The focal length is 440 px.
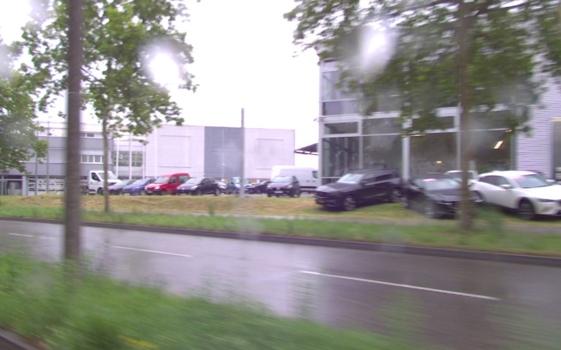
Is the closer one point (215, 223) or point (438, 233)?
point (438, 233)

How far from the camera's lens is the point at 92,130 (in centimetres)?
6534

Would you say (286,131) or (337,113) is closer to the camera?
(337,113)

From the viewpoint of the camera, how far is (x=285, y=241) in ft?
38.3

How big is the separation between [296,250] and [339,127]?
20.2m

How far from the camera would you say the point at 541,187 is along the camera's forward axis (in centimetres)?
1589

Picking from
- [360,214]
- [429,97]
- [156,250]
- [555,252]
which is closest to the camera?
[555,252]

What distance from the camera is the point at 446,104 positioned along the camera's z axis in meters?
14.2

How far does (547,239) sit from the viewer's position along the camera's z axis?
10.7 metres

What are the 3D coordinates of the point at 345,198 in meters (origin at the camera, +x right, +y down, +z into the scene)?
(2.93, 1.03, 20.19)

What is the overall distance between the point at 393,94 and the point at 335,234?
5.76 metres

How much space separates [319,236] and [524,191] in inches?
344

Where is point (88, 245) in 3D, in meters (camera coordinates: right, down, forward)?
(-5.16, 1.84, 11.40)

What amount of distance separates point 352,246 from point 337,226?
8.71 feet

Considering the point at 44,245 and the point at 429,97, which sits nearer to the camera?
the point at 44,245

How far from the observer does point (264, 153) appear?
220 feet

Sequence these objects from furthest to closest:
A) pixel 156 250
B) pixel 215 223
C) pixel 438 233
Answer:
pixel 215 223 → pixel 438 233 → pixel 156 250

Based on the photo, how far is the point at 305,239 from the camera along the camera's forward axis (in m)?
11.3

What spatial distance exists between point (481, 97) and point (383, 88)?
3194 millimetres

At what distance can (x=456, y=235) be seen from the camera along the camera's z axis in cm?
1087

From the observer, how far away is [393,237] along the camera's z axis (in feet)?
34.6

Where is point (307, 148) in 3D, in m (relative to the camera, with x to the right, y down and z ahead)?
(3.06, -3.02, 52.03)

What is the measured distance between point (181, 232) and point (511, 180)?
1188 cm
